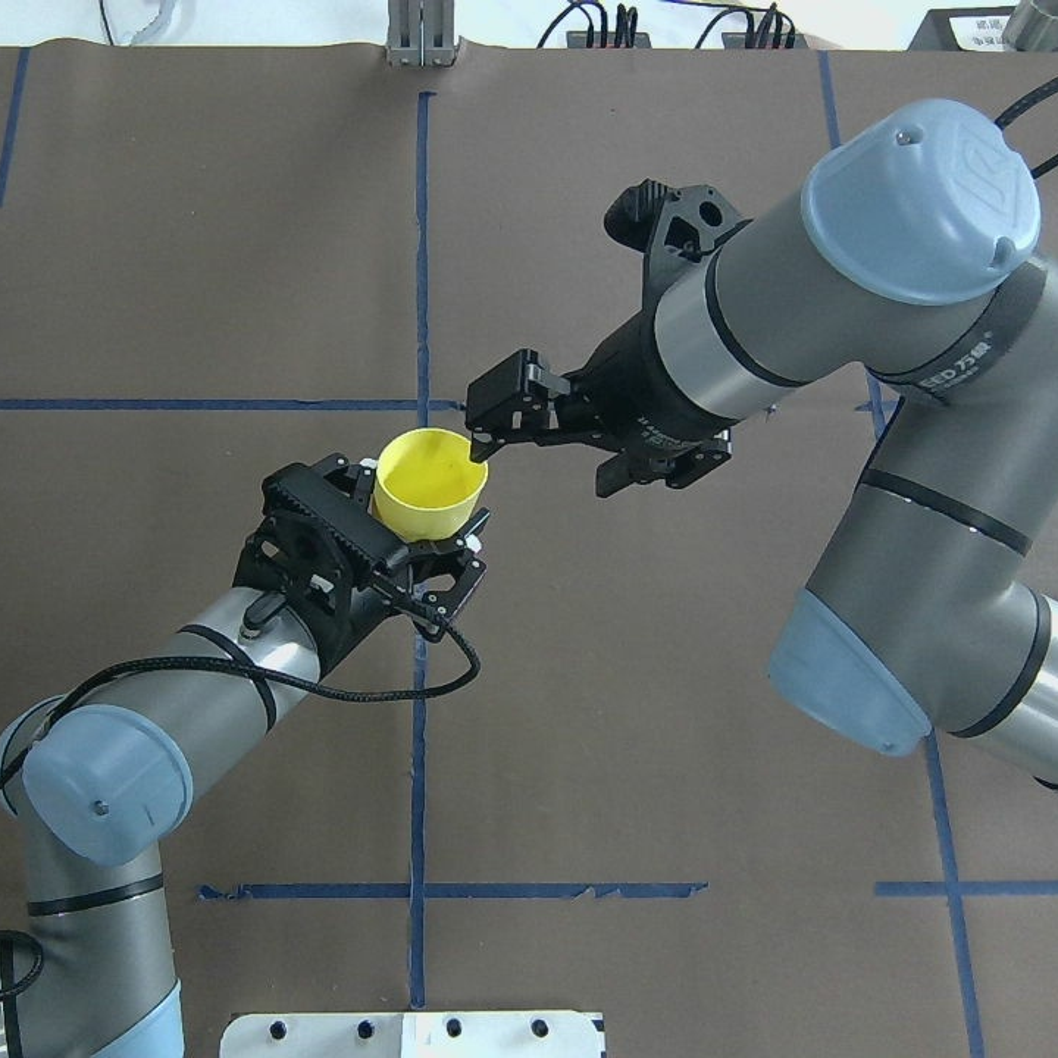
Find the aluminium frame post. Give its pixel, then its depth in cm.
(420, 33), 99.2 cm
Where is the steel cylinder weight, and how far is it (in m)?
(1033, 25), 1.076 m
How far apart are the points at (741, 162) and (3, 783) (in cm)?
83.7
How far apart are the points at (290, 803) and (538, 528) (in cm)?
29.7
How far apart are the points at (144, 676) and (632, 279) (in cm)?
61.4
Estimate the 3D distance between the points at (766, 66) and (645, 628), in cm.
60.5
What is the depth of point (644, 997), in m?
0.733
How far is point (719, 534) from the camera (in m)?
0.859
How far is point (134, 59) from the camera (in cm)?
103.0
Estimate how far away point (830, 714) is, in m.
0.449
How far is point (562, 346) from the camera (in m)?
0.922
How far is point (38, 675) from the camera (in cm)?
81.4
